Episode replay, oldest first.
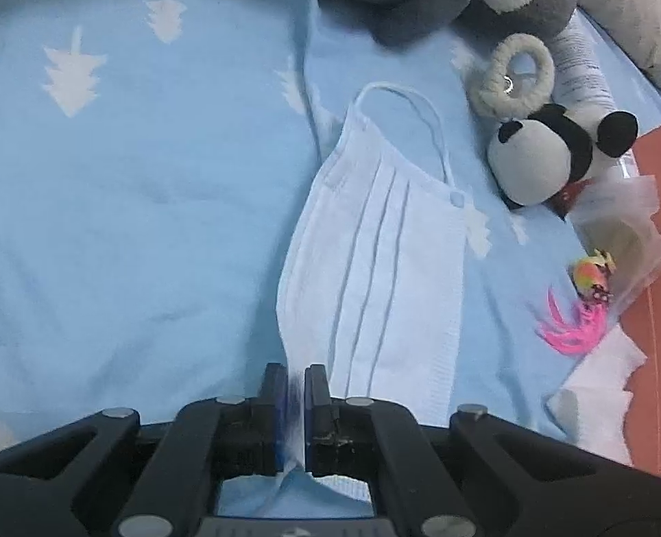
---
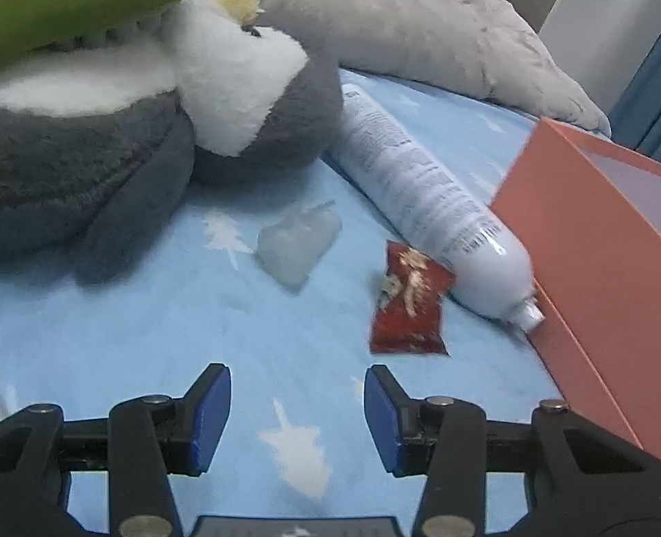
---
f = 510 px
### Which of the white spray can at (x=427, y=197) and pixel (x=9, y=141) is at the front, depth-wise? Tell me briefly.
Looks like pixel (x=9, y=141).

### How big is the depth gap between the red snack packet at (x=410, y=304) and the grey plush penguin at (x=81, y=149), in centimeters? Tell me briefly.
About 9.4 centimetres further away.

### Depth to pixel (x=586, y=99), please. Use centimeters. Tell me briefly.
About 95.2 centimetres from the camera.

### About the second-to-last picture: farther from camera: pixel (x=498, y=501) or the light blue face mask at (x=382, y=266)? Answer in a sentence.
The light blue face mask at (x=382, y=266) is deeper.

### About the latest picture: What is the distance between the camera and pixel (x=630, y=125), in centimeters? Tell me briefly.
Estimated at 211.9 centimetres.

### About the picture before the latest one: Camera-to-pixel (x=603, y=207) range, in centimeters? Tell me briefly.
Somewhere near 37.4 centimetres.

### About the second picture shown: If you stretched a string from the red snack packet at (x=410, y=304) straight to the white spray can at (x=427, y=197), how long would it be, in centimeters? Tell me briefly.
~8.5 centimetres

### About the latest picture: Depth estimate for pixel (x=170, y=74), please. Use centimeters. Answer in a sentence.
I'd say 25.2 centimetres.

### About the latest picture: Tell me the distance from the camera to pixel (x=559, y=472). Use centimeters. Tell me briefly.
Roughly 7.4 centimetres from the viewpoint.

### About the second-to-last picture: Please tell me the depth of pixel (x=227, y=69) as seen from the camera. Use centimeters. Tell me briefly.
23.1 centimetres or so.

